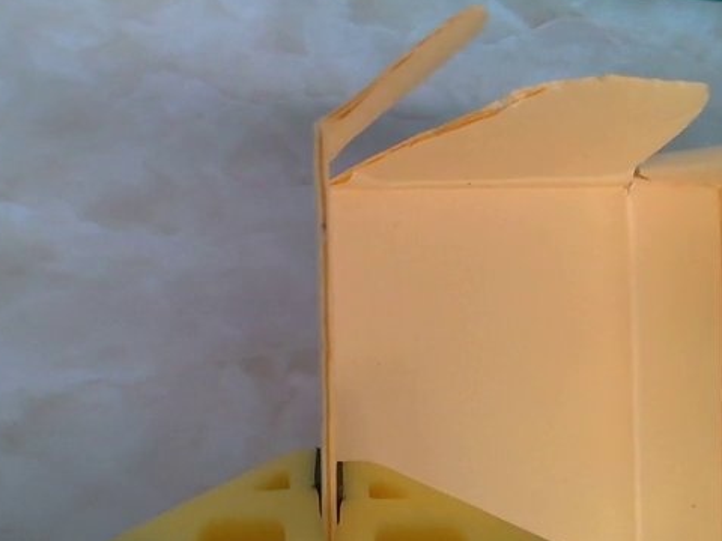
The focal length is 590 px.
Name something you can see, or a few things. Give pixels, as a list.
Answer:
- paper box (489, 344)

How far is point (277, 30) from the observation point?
0.852 feet

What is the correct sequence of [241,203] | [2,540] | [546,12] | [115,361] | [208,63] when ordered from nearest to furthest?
[2,540] → [115,361] → [241,203] → [208,63] → [546,12]

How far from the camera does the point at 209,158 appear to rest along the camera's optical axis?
0.23 m

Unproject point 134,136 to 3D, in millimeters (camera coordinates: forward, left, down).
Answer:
(223, 87, -52)

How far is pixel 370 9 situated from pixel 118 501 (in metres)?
0.23

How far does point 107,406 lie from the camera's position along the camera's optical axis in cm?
18.1

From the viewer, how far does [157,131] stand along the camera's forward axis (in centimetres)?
22.6

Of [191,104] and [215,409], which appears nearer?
[215,409]

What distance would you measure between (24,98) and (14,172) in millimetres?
34

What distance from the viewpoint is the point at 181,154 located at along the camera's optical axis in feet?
0.73

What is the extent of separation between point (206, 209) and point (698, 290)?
172mm

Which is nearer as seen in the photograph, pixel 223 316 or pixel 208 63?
pixel 223 316

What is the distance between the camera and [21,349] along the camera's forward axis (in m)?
0.18

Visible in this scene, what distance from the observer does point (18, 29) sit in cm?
23.3

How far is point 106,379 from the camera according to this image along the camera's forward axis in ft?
0.60

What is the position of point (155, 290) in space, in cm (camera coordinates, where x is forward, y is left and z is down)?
(19.9, 7.0, 0.7)

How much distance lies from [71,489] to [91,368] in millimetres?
37
